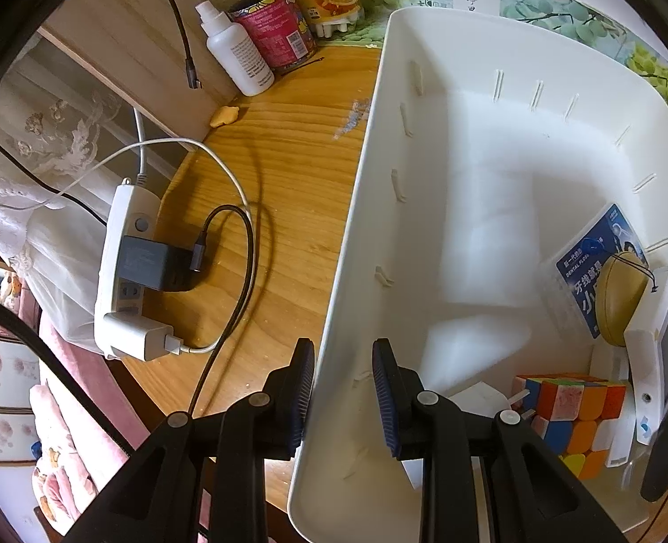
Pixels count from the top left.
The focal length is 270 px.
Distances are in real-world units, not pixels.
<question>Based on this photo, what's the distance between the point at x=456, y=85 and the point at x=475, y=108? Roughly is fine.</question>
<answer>about 3 cm</answer>
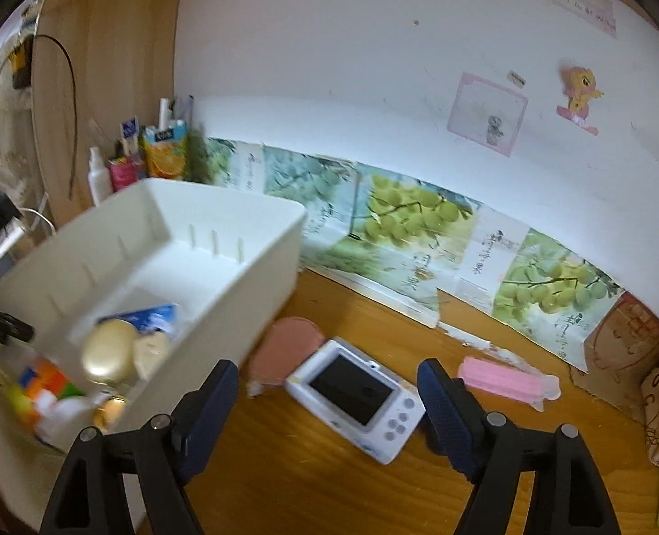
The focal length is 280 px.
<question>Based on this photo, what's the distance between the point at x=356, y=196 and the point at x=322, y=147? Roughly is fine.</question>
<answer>about 8 cm</answer>
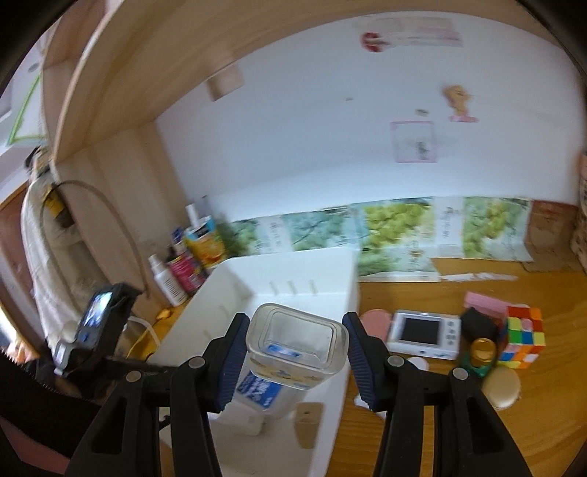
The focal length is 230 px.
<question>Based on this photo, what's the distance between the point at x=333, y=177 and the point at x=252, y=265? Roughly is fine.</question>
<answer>about 21 cm</answer>
